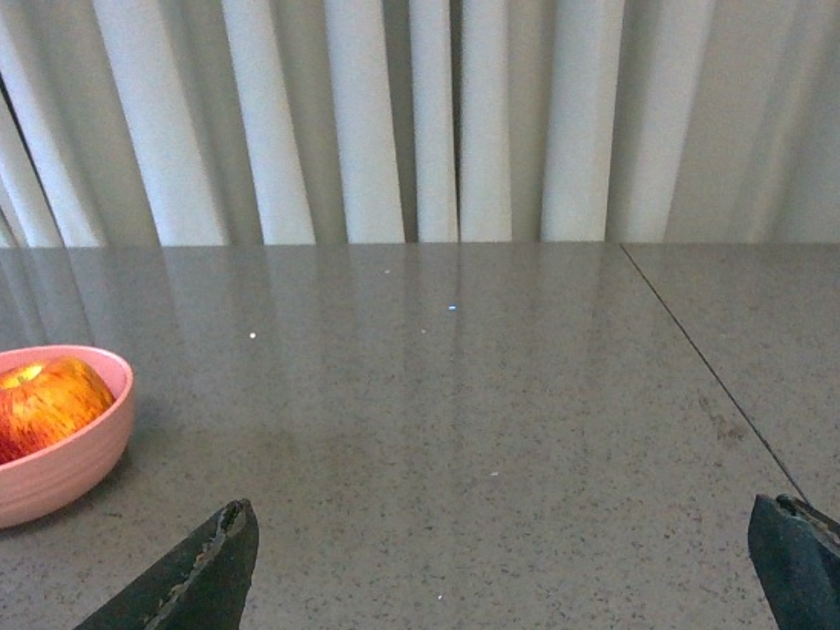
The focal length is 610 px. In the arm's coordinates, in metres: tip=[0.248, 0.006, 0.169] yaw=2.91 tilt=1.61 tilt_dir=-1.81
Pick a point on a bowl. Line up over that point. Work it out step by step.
Bowl: at (37, 462)
Going straight down, the gripper lands: below the picture
Offset right in the picture ≈ -0.199 m
Offset up in the picture ≈ 0.155 m
Picture right, in the arm's axes = (cos(yaw), sin(yaw)) = (cos(2.91), sin(2.91)) = (-0.973, 0.230)
Picture up, in the arm's axes = (-sin(yaw), cos(yaw)) = (-0.230, -0.973)
Move = offset right × picture right + offset up × picture up = -0.199 × (-0.973, 0.230) + 0.155 × (-0.230, -0.973) = (0.158, -0.197) m
Target = tip + move = (0.248, 0.006) + (0.158, -0.197) = (0.406, -0.191) m
Distance to move = √(0.158² + (-0.197)²) = 0.253 m
Already lined up (within 0.02 m)? 0.253 ≥ 0.02, so no
